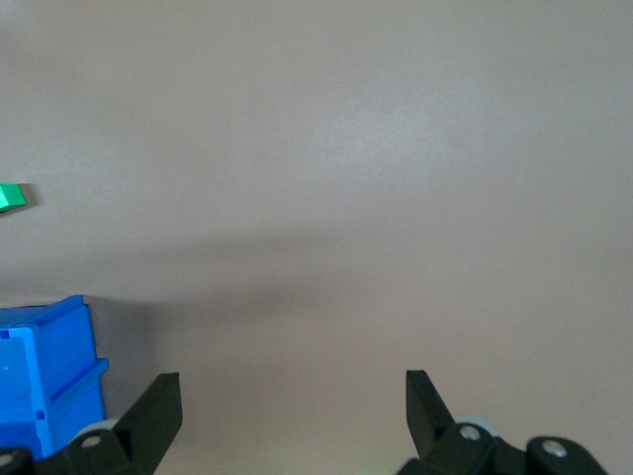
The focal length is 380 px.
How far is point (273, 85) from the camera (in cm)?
58.0
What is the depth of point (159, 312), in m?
0.643
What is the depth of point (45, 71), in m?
0.589
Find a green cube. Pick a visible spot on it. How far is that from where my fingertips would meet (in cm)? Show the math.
Where the fingertips would meet: pixel (293, 378), depth ≈ 16.4 cm
Green cube: pixel (13, 195), depth ≈ 59.9 cm
Forward = object depth − fingertip depth = 59.9 − 16.4 = 43.5 cm
Right of the fingertips ≈ -47.2 cm
Down from the fingertips ≈ -12.9 cm
Distance = √(forward² + right² + down²) = √(43.5² + (-47.2)² + (-12.9)²) = 65.5 cm
